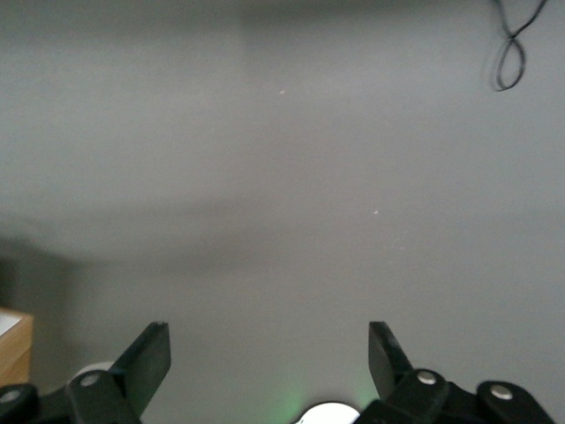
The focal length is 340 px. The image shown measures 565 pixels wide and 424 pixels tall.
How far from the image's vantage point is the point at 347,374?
70.3 centimetres

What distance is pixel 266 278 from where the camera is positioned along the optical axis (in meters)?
0.641

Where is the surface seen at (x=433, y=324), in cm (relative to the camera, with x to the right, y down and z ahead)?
(29.1, 21.7, 66.3)

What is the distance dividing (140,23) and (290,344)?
62.2 centimetres

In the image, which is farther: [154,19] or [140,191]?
[140,191]

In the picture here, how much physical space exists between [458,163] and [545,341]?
1.367ft

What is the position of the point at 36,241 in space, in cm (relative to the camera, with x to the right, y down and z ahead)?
(-46.2, 5.3, 63.0)

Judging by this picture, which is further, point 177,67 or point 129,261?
point 129,261

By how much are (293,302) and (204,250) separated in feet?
0.642

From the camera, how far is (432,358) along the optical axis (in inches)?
27.02

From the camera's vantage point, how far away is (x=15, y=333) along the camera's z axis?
2.151 feet

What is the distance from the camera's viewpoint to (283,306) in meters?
0.658

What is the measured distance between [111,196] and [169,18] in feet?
1.008

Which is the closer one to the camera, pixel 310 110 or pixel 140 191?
pixel 310 110

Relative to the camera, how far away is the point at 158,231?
618mm

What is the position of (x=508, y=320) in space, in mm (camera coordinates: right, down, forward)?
(435, 207, 657)

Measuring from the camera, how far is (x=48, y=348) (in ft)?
2.302

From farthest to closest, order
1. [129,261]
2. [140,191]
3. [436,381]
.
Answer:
[129,261] > [140,191] > [436,381]

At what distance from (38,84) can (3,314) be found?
0.457 metres

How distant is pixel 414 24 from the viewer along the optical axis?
507 mm

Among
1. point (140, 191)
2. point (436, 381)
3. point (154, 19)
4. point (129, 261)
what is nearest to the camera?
point (436, 381)

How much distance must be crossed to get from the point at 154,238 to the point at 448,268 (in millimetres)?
542

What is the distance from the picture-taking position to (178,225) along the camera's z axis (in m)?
0.613
